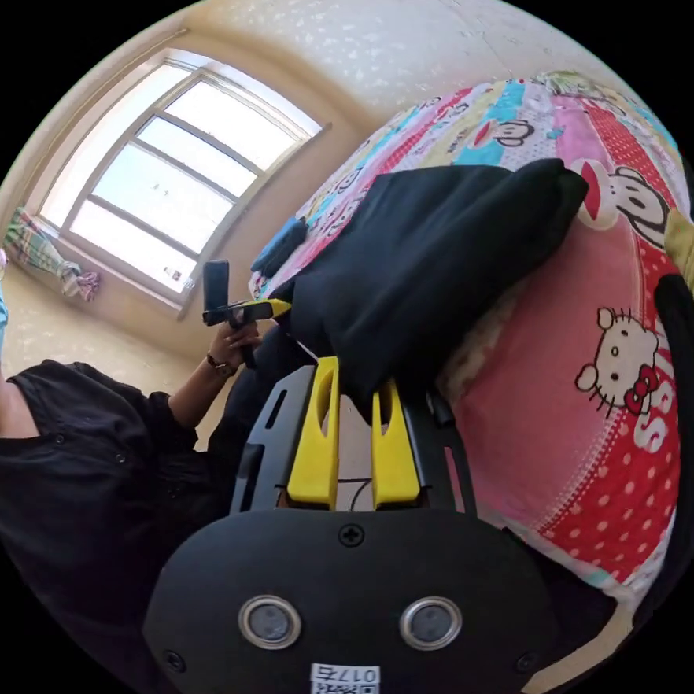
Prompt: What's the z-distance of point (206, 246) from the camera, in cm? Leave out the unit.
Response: 124.8

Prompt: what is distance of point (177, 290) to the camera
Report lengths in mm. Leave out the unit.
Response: 1250

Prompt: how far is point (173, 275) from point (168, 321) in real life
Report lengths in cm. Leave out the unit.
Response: 30.5

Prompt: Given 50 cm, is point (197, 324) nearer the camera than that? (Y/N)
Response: N

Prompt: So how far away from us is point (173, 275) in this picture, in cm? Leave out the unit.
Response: 115.5

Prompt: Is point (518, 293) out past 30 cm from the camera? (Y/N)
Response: N

